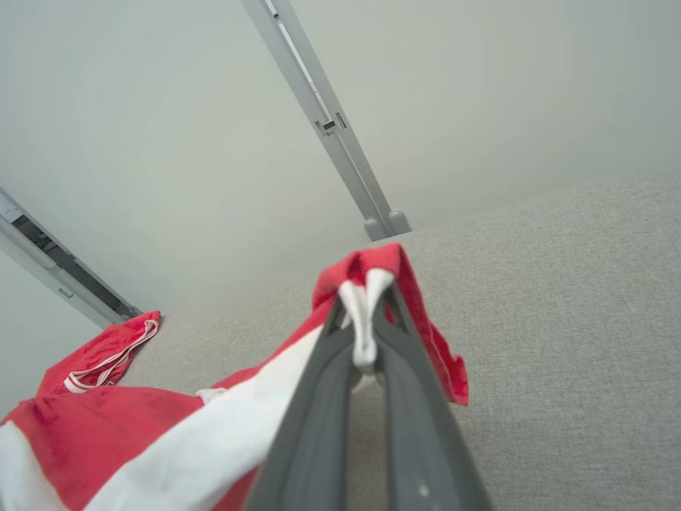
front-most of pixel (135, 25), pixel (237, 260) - Pixel (135, 25).
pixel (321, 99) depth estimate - 724 millimeters.
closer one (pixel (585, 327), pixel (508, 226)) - Pixel (585, 327).
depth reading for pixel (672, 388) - 214 millimeters.
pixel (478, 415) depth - 262 millimeters.
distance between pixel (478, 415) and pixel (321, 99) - 656 millimeters.
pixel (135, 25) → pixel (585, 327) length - 913 millimeters.
